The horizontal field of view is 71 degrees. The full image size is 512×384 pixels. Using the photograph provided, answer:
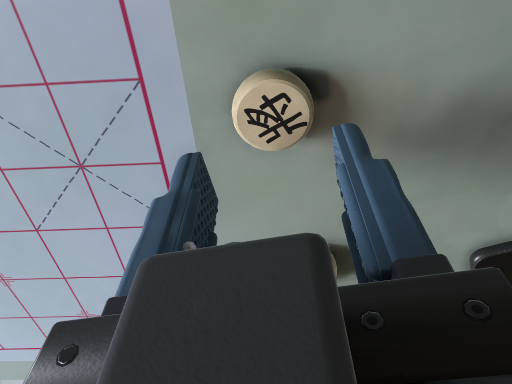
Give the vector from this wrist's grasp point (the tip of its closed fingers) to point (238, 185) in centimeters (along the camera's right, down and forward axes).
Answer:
(-1.7, 0.7, 6.0)

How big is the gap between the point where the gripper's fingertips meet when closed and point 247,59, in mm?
55

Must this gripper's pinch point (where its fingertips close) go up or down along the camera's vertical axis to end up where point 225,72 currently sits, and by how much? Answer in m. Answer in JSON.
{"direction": "up", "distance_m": 0.047}

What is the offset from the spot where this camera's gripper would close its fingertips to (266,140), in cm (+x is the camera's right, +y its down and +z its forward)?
(-0.1, -1.5, 2.4)

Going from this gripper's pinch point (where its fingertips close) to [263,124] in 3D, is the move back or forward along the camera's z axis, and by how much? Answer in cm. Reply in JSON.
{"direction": "forward", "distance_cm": 1.9}

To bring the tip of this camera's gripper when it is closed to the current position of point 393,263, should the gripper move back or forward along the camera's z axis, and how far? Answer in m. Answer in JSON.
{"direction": "back", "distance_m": 0.073}

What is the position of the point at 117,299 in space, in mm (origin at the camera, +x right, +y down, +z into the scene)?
(-36, 28, 94)

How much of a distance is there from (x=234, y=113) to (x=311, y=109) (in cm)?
3.7

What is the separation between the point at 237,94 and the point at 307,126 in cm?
3.7

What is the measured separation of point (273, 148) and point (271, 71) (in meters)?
0.04

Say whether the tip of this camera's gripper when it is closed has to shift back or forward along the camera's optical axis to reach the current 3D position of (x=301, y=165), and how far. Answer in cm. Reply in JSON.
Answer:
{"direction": "forward", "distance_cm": 5.0}

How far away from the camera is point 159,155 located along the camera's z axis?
205 millimetres

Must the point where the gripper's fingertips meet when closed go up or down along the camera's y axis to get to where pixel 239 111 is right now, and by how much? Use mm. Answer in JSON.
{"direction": "up", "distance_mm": 27}

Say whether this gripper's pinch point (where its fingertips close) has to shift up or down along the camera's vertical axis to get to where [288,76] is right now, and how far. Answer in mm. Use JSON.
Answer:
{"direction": "up", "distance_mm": 42}

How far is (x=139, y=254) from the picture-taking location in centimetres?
10.8

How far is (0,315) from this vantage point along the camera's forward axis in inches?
11.94

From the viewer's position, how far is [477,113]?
187 mm

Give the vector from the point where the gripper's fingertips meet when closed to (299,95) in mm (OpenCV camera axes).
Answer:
(14, -33, 10)

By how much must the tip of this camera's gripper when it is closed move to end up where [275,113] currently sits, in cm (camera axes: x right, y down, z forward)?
(0.3, -2.6, 1.5)

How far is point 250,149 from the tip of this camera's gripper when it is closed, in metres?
0.05
